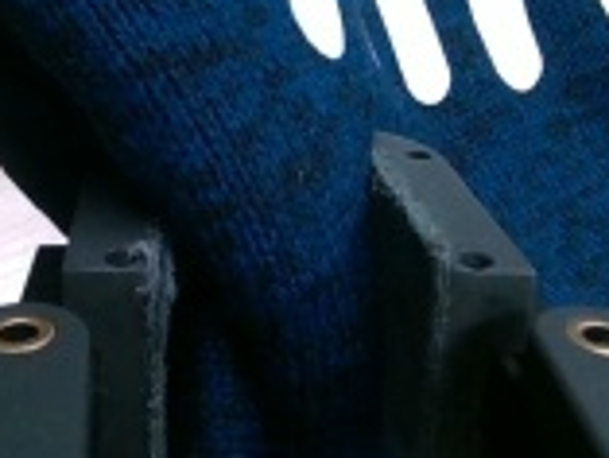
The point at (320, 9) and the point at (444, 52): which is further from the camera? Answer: the point at (444, 52)
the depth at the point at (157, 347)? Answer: 8.0 centimetres
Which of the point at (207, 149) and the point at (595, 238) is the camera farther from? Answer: the point at (595, 238)
